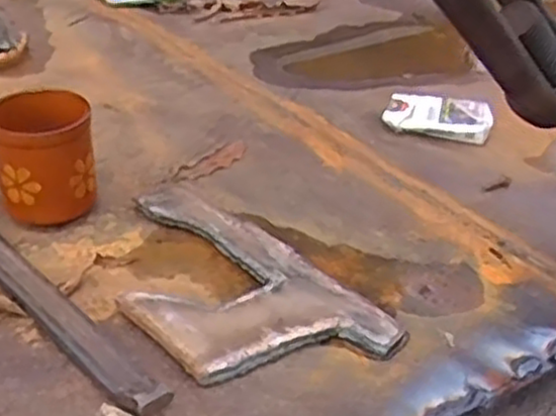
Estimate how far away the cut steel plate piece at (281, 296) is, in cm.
53.7
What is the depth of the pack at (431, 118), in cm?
77.6
